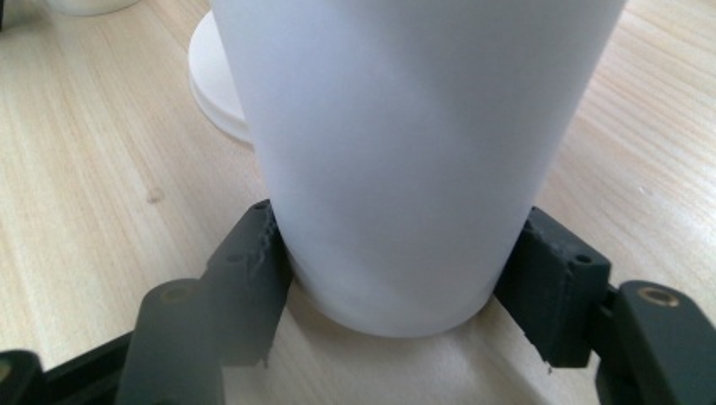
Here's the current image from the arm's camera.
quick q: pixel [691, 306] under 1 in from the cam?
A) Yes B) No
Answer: B) No
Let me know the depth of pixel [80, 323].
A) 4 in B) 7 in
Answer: A) 4 in
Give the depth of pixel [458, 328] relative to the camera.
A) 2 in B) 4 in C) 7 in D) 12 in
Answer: B) 4 in
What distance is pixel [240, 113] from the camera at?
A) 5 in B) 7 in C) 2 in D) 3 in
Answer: A) 5 in
